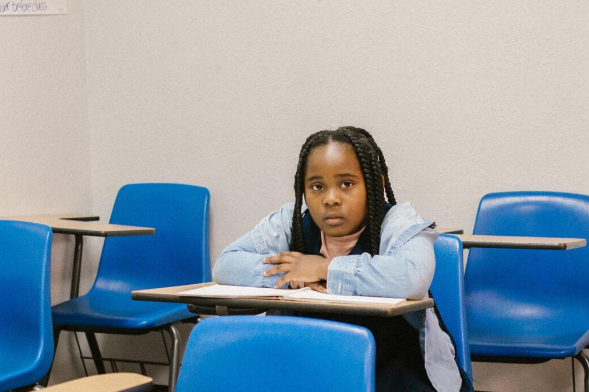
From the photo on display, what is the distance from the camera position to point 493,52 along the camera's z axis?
12.2ft

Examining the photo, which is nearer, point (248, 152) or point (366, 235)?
point (366, 235)

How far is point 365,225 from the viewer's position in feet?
8.17

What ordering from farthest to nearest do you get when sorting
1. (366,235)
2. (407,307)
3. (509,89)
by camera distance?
1. (509,89)
2. (366,235)
3. (407,307)

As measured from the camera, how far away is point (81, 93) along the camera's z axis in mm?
4290

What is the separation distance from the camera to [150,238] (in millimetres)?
3992

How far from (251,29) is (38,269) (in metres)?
1.52

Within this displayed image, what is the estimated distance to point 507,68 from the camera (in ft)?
12.1

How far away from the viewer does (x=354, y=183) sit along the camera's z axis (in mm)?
2427

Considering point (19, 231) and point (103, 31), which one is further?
point (103, 31)

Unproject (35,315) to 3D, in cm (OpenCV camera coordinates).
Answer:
(-74, 34, 292)

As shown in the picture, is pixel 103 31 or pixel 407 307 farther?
pixel 103 31

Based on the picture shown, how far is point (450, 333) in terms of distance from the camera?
92.3 inches

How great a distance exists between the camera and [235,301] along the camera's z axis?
2058 millimetres

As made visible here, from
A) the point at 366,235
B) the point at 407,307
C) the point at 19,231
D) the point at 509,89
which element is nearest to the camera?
the point at 407,307

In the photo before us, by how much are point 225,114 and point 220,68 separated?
18 cm

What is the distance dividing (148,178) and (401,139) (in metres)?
1.08

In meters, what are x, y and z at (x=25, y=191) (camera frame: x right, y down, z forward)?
(-1.02, -0.02, 3.91)

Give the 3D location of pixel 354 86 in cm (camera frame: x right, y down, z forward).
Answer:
(22, -40, 393)

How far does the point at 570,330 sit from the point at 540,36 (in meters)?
1.05

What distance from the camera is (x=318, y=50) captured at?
13.0 feet

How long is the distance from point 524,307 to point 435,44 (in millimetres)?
1011

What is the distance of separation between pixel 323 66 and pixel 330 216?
1.63 meters
